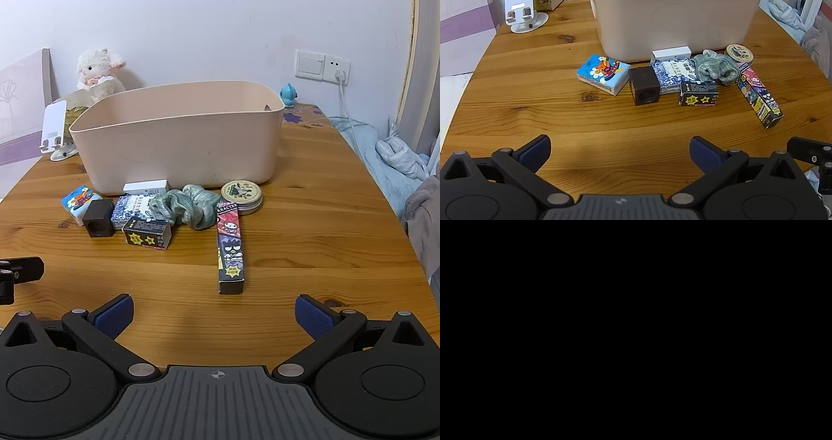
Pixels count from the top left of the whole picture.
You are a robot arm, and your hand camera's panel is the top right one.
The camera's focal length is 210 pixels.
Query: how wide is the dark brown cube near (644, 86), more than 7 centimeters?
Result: No
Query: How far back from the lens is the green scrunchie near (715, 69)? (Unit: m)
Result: 0.259 meters
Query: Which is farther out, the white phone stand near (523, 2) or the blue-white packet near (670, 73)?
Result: The white phone stand
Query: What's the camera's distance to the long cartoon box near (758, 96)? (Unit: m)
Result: 0.247 meters
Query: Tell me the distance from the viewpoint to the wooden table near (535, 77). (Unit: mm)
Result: 324 millimeters
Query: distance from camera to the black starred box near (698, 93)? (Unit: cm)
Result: 25.7 centimeters
